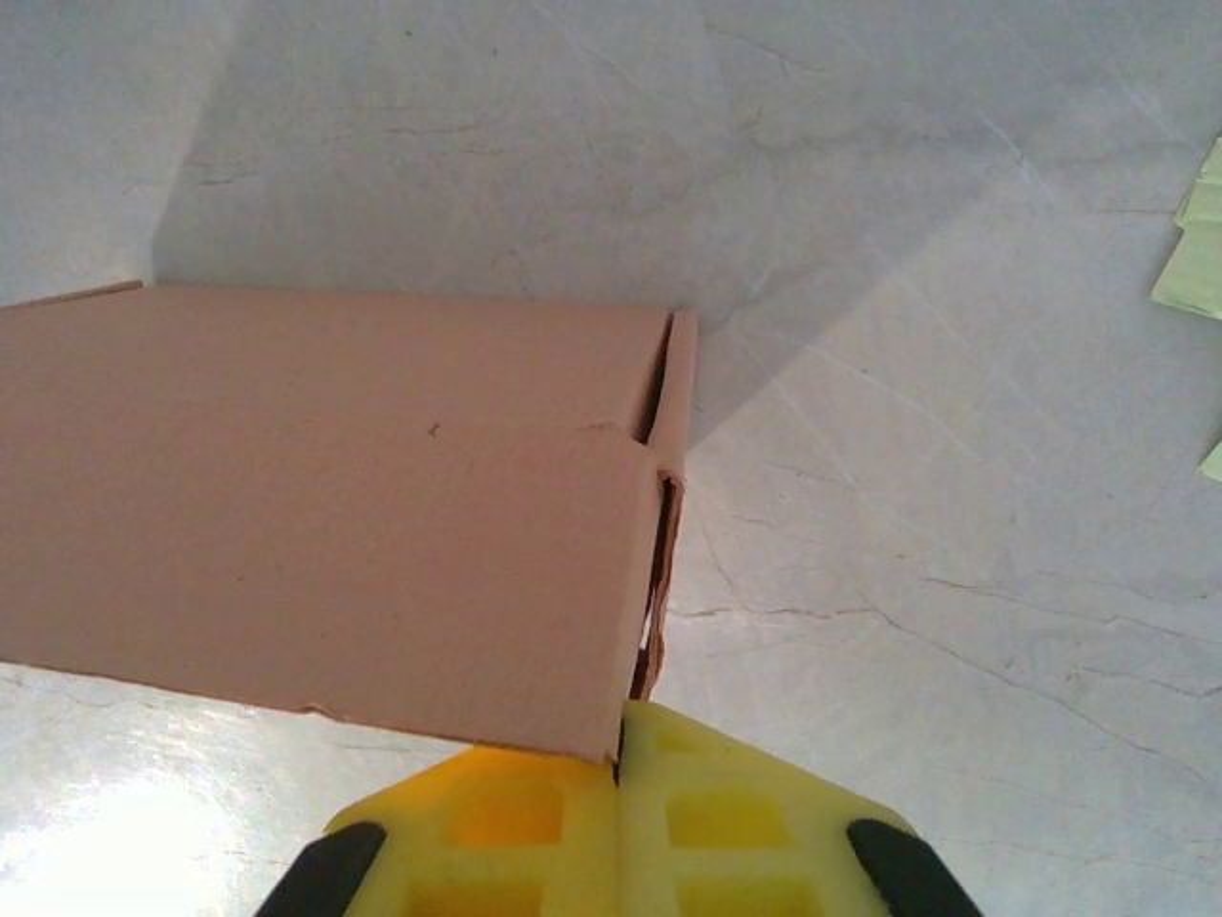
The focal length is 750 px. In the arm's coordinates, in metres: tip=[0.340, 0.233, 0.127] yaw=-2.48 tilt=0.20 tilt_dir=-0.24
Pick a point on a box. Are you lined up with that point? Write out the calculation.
Box: pixel (388, 511)
Going straight down, the gripper lands at: (665, 465)
Gap right in the image ~ -0.028 m
Gap up in the image ~ 0.029 m (measured in the arm's xy plane; from this camera angle, the point appears below the landing spot)
Image right, in the arm's axes = (cos(yaw), sin(yaw)) = (cos(-2.48), sin(-2.48)) = (-0.789, -0.614)
Image up, in the arm's axes = (-sin(yaw), cos(yaw)) = (0.614, -0.789)
Move = gap right * image right + gap up * image up = -0.028 * (-0.789, -0.614) + 0.029 * (0.614, -0.789) = (0.040, -0.006) m
Goal = tip + move = (0.340, 0.233) + (0.040, -0.006) = (0.380, 0.227) m
Distance to move = sqrt(0.040**2 + (-0.006)**2) = 0.040 m
Lined up (within 0.02 m)? 0.040 >= 0.02, so no
